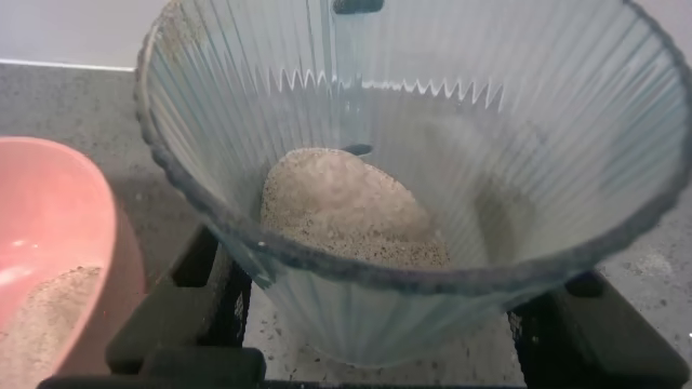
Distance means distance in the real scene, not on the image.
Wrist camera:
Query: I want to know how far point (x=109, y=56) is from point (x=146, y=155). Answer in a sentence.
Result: It comes to 12.0 centimeters.
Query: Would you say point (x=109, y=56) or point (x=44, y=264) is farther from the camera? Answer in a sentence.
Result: My answer is point (x=109, y=56).
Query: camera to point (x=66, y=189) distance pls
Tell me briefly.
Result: About 15.8 centimeters from the camera.
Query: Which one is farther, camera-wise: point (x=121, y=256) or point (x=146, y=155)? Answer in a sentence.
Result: Point (x=146, y=155) sits farther back.
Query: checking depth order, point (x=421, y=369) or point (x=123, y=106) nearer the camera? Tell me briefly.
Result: Point (x=421, y=369), it seems.
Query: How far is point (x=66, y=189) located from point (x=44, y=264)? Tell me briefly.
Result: Just about 5.6 centimeters.
